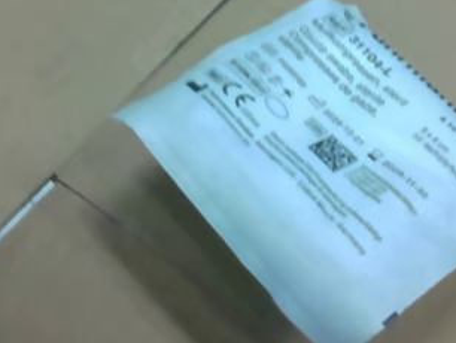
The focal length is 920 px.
Teleop here, how wide is the cotton packet so I can set the jaws, in cm? Answer: 6.8cm.
Find the distance between the cotton packet and the camera. (Unit: cm) Answer: 19.2cm.
